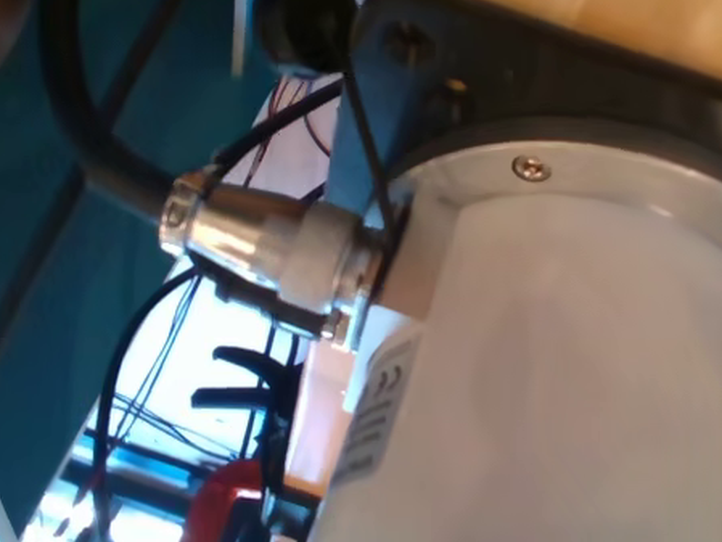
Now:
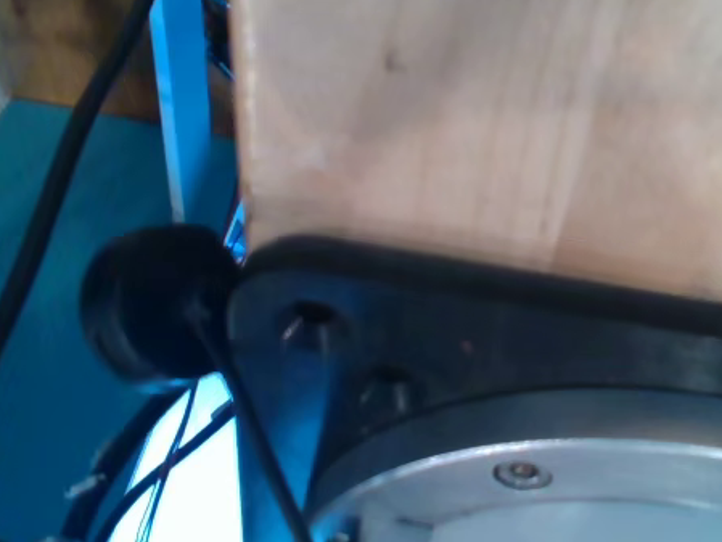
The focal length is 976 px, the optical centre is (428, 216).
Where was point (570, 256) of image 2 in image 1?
[588, 18]
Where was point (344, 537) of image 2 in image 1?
[402, 204]
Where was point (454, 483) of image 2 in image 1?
[483, 171]
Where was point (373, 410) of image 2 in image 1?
[436, 117]
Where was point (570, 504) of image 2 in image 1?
[558, 194]
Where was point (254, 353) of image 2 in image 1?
[364, 60]
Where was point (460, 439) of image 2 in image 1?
[494, 136]
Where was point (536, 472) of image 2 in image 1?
[541, 168]
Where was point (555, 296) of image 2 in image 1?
[575, 44]
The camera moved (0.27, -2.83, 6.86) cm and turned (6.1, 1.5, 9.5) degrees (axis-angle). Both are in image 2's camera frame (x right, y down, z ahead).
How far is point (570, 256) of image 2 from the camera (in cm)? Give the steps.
Same point in image 1: (588, 18)
Lens distortion: small
Without the rotation = (588, 18) rotated by (-6.1, -1.5, -9.5) degrees = (534, 103)
Disparity in y = 103 − 256 = -153 px
Pixels from centre = 103 − 216 = -113 px
Depth = (focal length × move down − pixels from centre × move ahead) ÷ disparity = (976 × (-2.83) − (-113) × 6.86) ÷ (-153) = (-2762.08 − (-775.18)) ÷ (-153) = -1986.9 ÷ (-153) = 13.0 cm
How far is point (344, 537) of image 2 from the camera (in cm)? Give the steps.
Same point in image 1: (402, 204)
Lens distortion: small
Without the rotation = (402, 204) rotated by (-6.1, -1.5, -9.5) degrees = (383, 314)
Disparity in y = 314 − 537 = -223 px
Pixels from centre = 314 − 216 = 98 px
Depth = (focal length × move down − pixels from centre × move ahead) ÷ disparity = (976 × (-2.83) − 98 × 6.86) ÷ (-223) = (-2762.08 − 672.28) ÷ (-223) = -3434.36 ÷ (-223) = 15.4 cm
